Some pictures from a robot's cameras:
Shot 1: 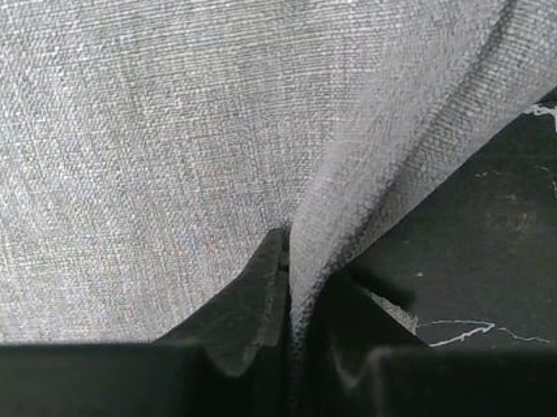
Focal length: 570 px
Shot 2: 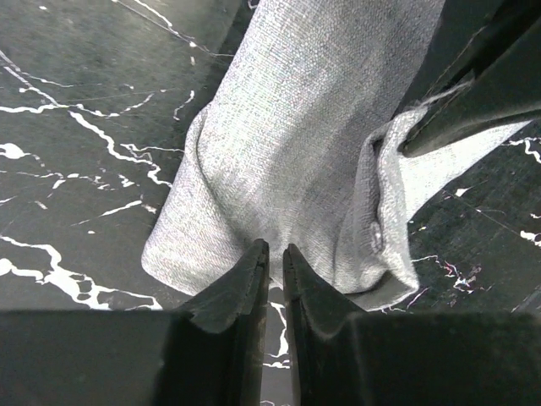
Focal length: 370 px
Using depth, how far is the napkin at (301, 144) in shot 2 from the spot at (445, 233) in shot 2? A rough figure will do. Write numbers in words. ten centimetres
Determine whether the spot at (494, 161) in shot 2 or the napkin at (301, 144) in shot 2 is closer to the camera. the napkin at (301, 144) in shot 2
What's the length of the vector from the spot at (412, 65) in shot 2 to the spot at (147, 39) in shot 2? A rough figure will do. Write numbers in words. nine centimetres
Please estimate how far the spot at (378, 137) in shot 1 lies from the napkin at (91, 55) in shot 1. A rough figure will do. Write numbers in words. seven centimetres
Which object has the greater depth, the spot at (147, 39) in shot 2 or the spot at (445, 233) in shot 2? the spot at (445, 233) in shot 2
